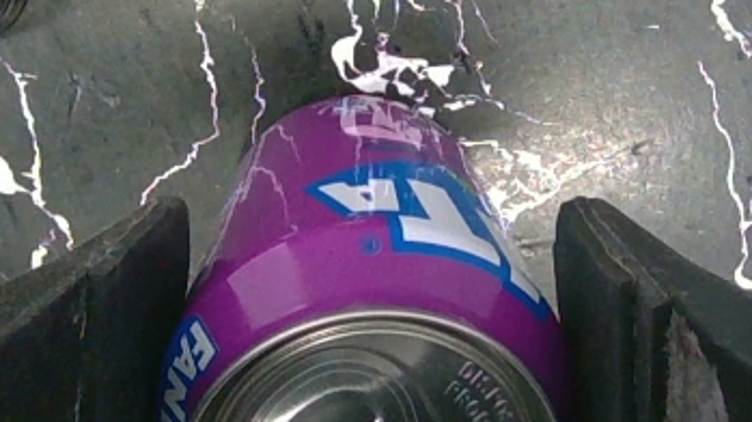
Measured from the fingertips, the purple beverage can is 4.3 cm away.
